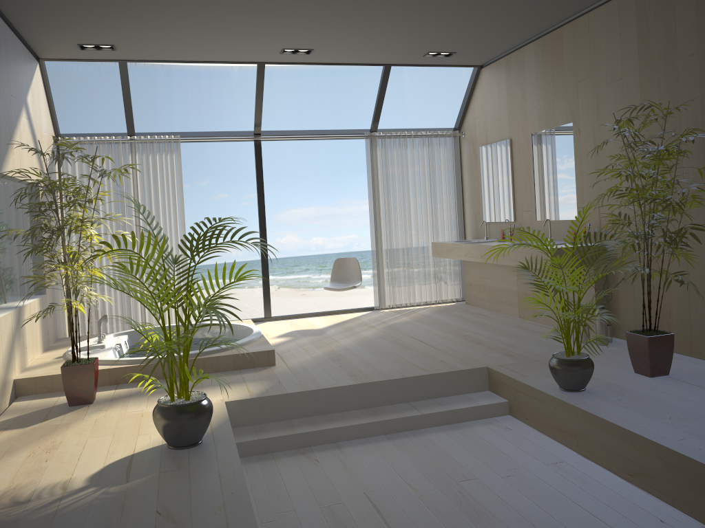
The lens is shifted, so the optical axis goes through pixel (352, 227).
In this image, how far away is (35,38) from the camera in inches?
200

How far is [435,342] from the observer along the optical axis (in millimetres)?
5258

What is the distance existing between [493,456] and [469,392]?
90 cm

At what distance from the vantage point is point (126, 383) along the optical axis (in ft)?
14.5

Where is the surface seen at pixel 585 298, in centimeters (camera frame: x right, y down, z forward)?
(197, 60, 515)

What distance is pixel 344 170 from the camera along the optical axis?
1739 centimetres

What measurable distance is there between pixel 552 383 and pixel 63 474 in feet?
9.14

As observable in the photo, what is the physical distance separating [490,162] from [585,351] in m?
2.75

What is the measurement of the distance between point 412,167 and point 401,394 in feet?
11.9

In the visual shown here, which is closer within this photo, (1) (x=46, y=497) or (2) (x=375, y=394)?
(1) (x=46, y=497)

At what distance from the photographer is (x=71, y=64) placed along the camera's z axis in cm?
1517

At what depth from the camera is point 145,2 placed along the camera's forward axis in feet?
14.5

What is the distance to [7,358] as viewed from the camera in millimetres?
4102

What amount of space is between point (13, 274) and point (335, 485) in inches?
118

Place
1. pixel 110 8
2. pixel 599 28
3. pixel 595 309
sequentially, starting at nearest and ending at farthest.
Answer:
pixel 595 309
pixel 110 8
pixel 599 28

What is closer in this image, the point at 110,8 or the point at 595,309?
the point at 595,309

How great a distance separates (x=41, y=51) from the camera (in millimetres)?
5432

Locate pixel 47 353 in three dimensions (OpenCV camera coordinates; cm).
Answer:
(-256, 105, 510)

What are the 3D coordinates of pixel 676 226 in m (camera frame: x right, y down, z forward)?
(2.30, -0.01, 4.34)

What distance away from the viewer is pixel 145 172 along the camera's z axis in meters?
6.46

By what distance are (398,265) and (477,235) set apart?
1003mm

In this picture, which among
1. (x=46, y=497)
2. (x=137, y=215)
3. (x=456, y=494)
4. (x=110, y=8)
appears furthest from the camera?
(x=137, y=215)

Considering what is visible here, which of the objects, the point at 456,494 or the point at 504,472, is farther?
the point at 504,472
